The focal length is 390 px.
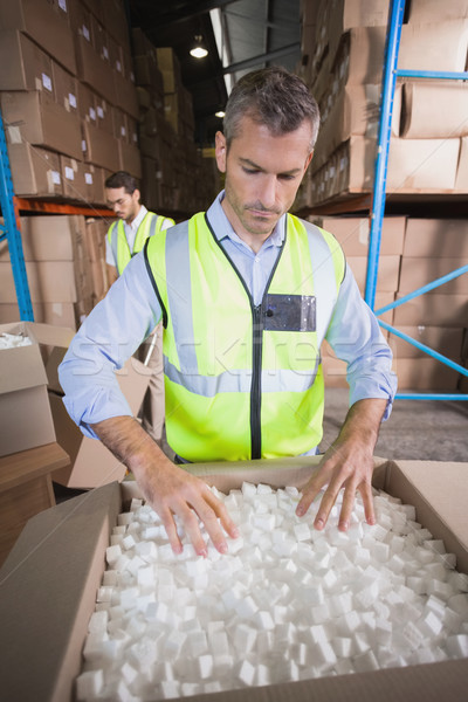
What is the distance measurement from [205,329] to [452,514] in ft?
2.19

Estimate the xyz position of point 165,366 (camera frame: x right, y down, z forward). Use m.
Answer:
(-0.20, 0.05, 1.13)

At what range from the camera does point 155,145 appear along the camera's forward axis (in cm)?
500

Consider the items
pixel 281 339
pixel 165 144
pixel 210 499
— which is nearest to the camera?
pixel 210 499

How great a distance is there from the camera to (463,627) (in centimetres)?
56

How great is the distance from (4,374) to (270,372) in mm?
1063

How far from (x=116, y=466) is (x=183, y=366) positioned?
136 cm

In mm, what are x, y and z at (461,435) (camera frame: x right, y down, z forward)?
(1681, 627, 2854)

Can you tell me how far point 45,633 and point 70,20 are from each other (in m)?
3.72

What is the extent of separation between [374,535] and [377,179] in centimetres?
214

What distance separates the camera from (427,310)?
330 centimetres

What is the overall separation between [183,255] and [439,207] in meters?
3.35

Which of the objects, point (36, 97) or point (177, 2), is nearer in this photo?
point (36, 97)

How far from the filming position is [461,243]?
302 centimetres

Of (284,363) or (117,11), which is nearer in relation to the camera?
(284,363)

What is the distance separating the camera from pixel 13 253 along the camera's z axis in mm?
2732

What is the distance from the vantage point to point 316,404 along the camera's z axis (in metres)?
1.11

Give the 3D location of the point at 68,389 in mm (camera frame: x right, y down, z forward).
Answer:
(-373, 86, 872)

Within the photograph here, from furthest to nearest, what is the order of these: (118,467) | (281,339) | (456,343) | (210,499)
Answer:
(456,343)
(118,467)
(281,339)
(210,499)

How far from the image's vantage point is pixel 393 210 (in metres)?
3.99

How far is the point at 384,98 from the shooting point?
84.7 inches

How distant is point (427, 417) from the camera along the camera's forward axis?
124 inches

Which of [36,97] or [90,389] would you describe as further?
[36,97]
